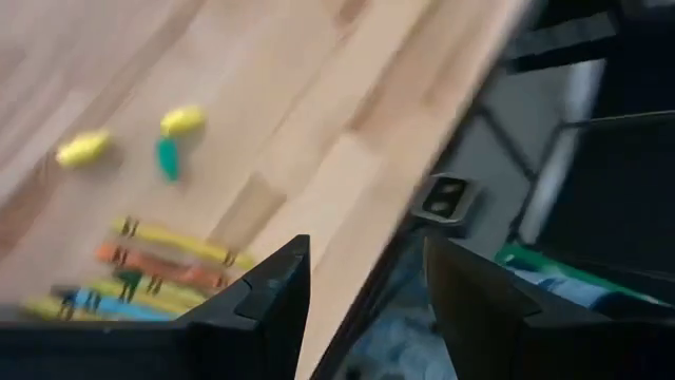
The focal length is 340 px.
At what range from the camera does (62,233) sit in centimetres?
18.1

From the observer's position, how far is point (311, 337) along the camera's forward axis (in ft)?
0.892

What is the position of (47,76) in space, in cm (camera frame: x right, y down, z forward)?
(-14.8, -5.9, 17.1)

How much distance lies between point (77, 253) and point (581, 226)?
213.3cm

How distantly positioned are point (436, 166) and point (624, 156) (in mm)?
2036

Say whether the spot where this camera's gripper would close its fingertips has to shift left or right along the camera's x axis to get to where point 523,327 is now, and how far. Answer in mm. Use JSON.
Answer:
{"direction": "right", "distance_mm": 21}

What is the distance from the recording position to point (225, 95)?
0.717 ft

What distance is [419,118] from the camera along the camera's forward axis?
0.310m

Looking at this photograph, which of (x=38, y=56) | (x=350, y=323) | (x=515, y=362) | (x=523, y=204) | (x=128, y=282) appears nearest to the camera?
(x=515, y=362)

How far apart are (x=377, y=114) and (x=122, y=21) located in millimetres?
182

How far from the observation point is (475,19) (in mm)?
336

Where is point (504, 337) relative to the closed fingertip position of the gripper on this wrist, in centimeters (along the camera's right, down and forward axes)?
(2.1, 0.8, -4.5)

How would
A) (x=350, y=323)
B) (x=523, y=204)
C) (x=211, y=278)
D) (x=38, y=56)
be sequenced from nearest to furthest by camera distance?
(x=38, y=56), (x=211, y=278), (x=350, y=323), (x=523, y=204)

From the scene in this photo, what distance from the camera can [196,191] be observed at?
21.5 cm

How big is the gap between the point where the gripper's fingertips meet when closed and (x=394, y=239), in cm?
20.3

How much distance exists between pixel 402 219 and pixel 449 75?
145 millimetres

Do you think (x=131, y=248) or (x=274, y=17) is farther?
(x=274, y=17)

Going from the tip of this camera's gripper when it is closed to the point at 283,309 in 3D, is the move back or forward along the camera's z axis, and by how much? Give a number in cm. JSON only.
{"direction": "back", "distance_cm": 3.9}

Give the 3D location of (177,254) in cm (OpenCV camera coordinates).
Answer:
(-10.1, 3.9, 21.2)

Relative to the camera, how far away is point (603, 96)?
6.549 ft

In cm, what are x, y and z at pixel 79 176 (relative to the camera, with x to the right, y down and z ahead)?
(-14.0, -0.9, 18.2)

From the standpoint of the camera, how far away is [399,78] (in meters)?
0.293

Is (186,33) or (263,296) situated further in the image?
(186,33)

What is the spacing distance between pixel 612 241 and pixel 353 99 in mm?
1916

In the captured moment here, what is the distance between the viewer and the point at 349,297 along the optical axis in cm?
28.8

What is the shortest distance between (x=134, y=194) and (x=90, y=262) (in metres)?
0.043

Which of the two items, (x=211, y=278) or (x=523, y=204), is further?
(x=523, y=204)
